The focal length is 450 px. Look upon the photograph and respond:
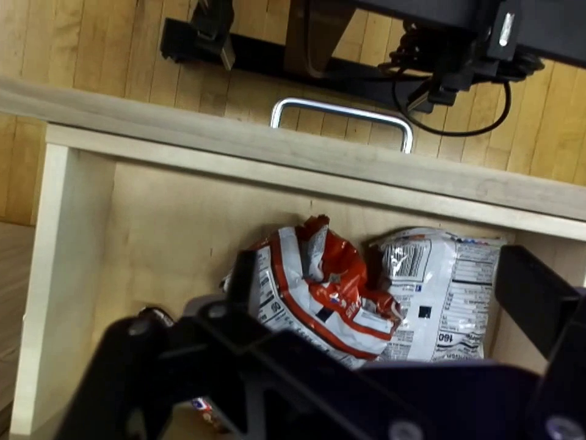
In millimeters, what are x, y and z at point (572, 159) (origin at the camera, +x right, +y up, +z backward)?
(678, 146, -1087)

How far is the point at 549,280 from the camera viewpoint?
0.131m

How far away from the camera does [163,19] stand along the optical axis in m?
1.001

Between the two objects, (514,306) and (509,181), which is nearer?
(514,306)

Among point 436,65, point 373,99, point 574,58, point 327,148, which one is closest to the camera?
point 327,148

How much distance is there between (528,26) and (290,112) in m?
0.765

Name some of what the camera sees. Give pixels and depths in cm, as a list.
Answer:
- drawer (328, 168): 26.5 cm
- flat white-grey bag (437, 293): 34.6 cm
- crumpled red-and-white bag (328, 293): 31.5 cm

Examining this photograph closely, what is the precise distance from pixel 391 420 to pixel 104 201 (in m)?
0.308

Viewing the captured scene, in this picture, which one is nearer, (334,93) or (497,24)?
(497,24)

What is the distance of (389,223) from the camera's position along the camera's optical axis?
0.365 meters

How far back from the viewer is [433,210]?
279mm

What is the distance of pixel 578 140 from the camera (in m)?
1.080

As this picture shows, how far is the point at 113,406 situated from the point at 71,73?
108.7 centimetres

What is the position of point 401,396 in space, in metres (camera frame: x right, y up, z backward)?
(0.020, -0.032, -0.082)

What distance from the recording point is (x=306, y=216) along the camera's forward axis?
0.364m

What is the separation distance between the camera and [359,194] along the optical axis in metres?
0.275

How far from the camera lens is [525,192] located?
0.270m

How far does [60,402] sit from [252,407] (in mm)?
291
